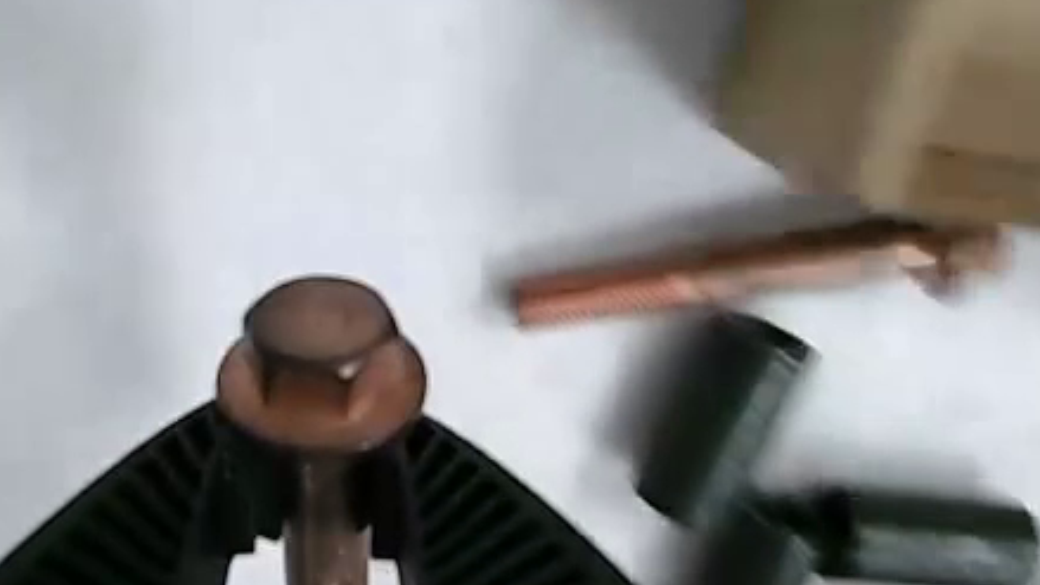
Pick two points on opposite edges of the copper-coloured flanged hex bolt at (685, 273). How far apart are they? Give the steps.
Actual size ≈ 7.2 cm
Opposite edges: (515, 286), (1000, 250)
Size in pixels = √((1000 − 515)² + (286 − 250)²) = 486 px
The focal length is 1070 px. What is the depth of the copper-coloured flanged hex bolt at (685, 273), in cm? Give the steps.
Depth = focal length × actual size / size in pixels = 1070 × 7.2 / 486 = 15.9 cm
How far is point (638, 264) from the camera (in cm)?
17.1
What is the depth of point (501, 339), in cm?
18.0
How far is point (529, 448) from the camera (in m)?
0.187
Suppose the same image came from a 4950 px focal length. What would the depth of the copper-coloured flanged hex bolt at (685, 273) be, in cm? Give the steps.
Depth = focal length × actual size / size in pixels = 4950 × 7.2 / 486 = 73.3 cm
